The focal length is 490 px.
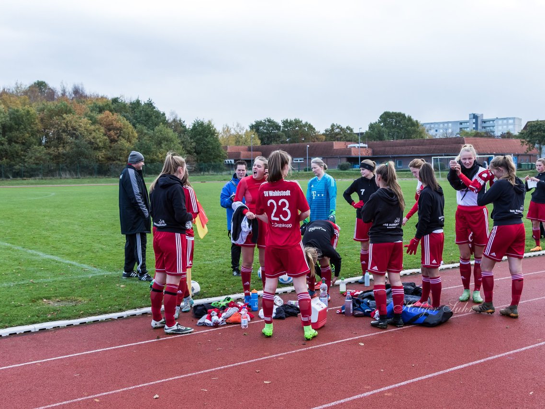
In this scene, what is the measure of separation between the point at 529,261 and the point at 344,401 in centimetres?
760

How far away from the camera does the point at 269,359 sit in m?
5.11

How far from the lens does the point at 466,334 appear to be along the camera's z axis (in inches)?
227

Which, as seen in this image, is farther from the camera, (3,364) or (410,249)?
(410,249)

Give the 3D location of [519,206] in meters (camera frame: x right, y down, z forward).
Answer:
(3.22, 0.02, 6.28)

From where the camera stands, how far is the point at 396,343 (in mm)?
5549

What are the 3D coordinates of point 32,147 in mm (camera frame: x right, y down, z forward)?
(-27618, -6588, 56432)

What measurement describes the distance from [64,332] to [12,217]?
14415 millimetres

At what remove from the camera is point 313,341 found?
18.5 ft

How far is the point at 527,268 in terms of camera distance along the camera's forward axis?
30.6 ft

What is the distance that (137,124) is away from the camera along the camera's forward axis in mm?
70684

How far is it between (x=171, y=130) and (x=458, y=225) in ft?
203

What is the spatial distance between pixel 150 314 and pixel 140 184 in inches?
107

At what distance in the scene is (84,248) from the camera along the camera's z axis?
1206 cm

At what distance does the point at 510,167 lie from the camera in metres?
6.25

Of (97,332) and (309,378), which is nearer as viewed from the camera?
(309,378)

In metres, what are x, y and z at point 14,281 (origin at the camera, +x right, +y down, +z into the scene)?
(-4.56, 1.36, 8.66)

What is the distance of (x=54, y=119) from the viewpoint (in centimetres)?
5935

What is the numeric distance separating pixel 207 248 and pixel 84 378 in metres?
7.30

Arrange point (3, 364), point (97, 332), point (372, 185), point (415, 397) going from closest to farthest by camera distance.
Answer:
point (415, 397) → point (3, 364) → point (97, 332) → point (372, 185)

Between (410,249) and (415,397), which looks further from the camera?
(410,249)

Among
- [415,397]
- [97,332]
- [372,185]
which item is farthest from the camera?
[372,185]

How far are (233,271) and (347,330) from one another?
11.8 feet
